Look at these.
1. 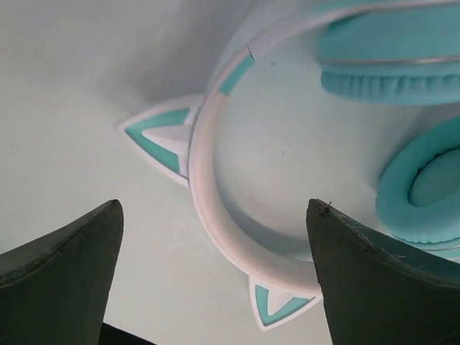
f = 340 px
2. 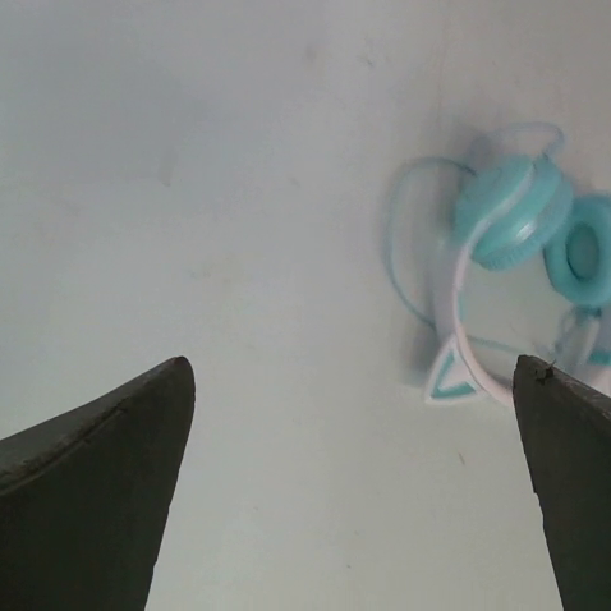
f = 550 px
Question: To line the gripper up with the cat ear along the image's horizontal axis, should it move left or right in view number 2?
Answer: right

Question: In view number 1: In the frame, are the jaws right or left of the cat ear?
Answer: right

